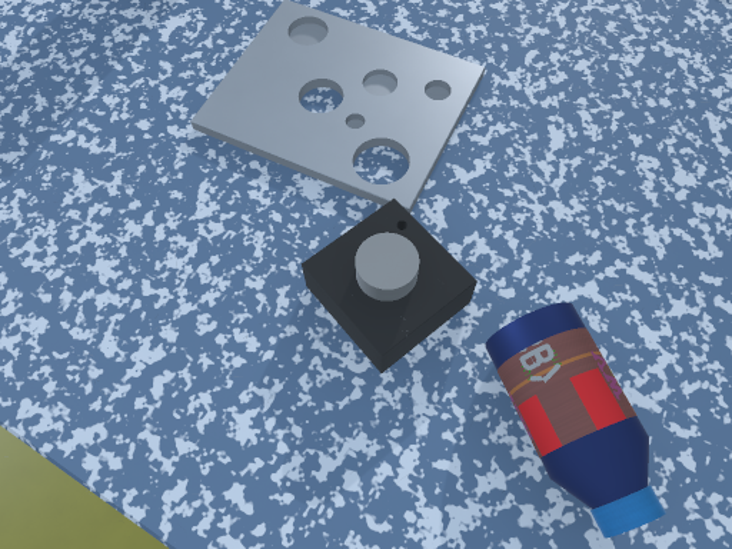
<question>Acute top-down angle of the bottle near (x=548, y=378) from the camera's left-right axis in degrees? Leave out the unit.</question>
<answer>69</answer>
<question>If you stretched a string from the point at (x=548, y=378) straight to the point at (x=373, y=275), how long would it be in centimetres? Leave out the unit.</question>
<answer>10</answer>
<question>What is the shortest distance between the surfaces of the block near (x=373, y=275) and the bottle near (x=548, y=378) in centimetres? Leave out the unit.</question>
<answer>3</answer>
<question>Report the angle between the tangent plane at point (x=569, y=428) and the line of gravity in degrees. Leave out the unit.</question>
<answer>57</answer>
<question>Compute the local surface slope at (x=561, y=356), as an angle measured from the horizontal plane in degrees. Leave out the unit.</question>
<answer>5</answer>
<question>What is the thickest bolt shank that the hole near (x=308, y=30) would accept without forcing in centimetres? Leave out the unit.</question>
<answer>3</answer>
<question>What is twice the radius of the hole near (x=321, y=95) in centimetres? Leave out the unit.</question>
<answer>3</answer>
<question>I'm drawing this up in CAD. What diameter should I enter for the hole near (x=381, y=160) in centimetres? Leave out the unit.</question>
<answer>4</answer>
